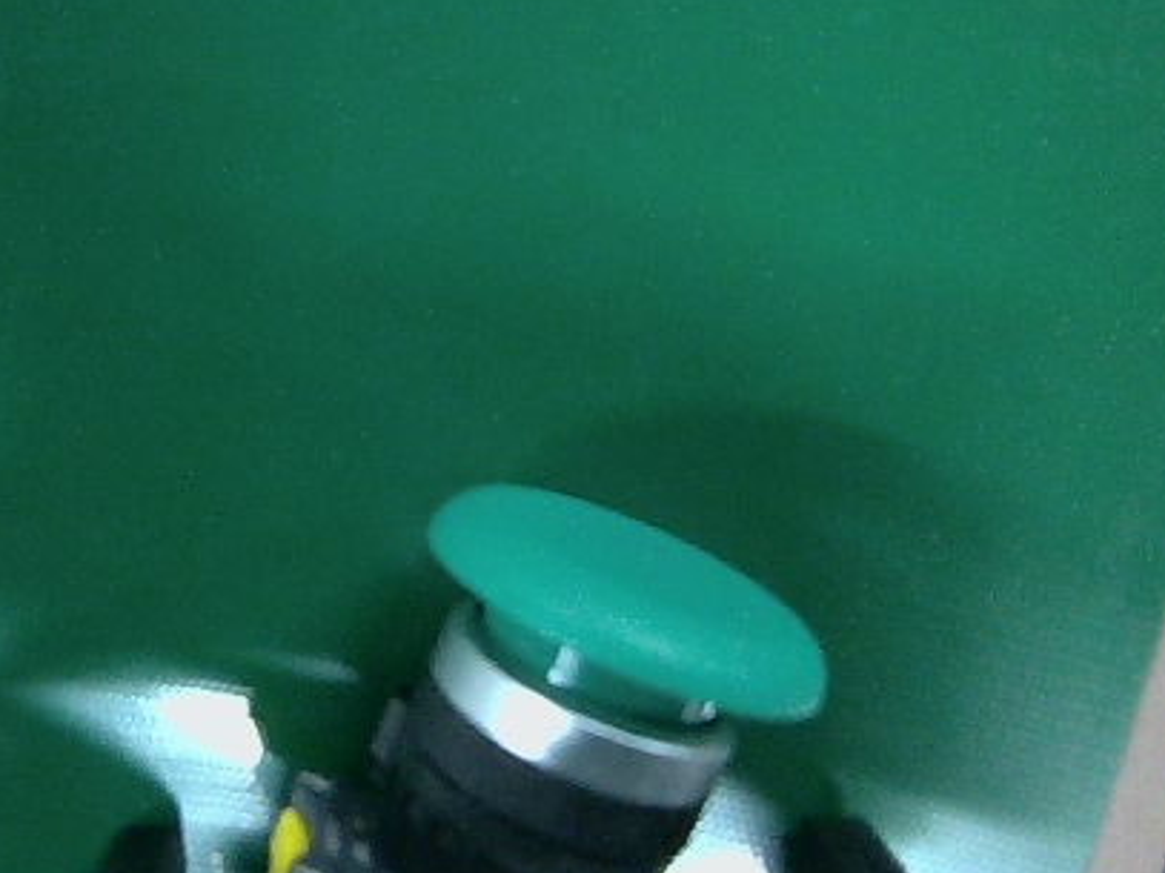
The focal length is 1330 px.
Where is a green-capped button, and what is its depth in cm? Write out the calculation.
Location: (616, 613)
Opposite edges: (431, 524), (815, 709)
Span in the image = √((815 - 431)² + (709 - 524)²) = 426 px
Real span ≈ 4.0 cm
Distance = focal length · real span / span in the image = 1330 · 4.0 / 426 = 12.5 cm
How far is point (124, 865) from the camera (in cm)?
14.0
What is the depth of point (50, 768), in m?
0.14
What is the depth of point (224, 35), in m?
0.13
